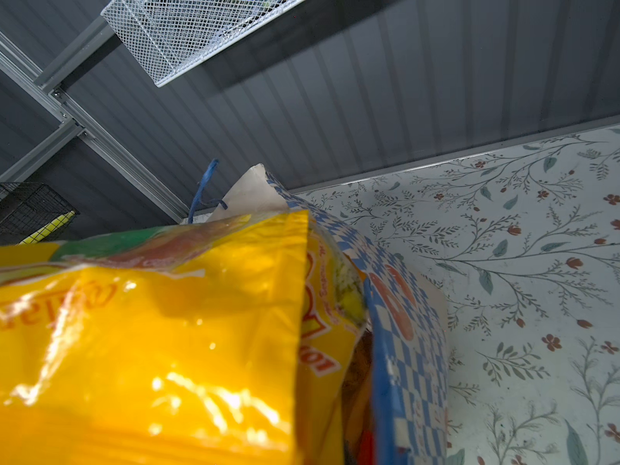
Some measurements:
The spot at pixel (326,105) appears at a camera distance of 53.3 centimeters.
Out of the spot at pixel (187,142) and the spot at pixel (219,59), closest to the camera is the spot at pixel (219,59).
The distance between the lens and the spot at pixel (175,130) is 66.6 centimeters.
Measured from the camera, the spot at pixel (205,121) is 62.4 centimeters away.
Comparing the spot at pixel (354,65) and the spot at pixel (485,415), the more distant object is the spot at pixel (354,65).
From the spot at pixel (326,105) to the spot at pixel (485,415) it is 52.0 centimeters.
